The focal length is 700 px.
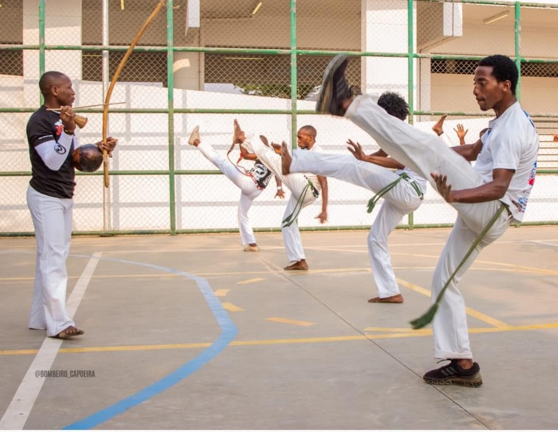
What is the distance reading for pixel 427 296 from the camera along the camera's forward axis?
7137mm

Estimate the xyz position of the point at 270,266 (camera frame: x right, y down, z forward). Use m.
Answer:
(-0.11, 0.68, 9.35)

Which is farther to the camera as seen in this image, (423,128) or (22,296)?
(423,128)

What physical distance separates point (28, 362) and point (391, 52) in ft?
39.5

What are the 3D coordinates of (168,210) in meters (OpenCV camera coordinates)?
(-2.26, -0.12, 14.34)

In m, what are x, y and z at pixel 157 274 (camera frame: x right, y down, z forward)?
(-1.52, 0.73, 8.77)

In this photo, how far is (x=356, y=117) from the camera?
13.7 ft

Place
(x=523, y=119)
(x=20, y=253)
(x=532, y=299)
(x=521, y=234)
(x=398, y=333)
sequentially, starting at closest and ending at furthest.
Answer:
(x=523, y=119), (x=398, y=333), (x=532, y=299), (x=20, y=253), (x=521, y=234)

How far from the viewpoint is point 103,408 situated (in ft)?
12.3

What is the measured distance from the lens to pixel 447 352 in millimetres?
4270

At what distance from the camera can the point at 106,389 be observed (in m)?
4.10

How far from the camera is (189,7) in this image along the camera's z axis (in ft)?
51.4

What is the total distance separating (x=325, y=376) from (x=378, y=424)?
2.96 feet

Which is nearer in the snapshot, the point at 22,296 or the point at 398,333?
the point at 398,333

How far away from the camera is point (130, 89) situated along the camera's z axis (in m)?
14.2

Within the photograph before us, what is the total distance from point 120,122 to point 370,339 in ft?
33.2

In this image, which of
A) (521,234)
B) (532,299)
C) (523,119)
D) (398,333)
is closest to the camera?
(523,119)

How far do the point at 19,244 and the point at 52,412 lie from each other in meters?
9.65

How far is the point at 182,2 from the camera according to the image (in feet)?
56.4

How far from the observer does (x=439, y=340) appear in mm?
4324

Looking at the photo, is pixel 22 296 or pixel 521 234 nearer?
pixel 22 296

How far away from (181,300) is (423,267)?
141 inches

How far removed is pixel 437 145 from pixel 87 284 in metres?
5.15
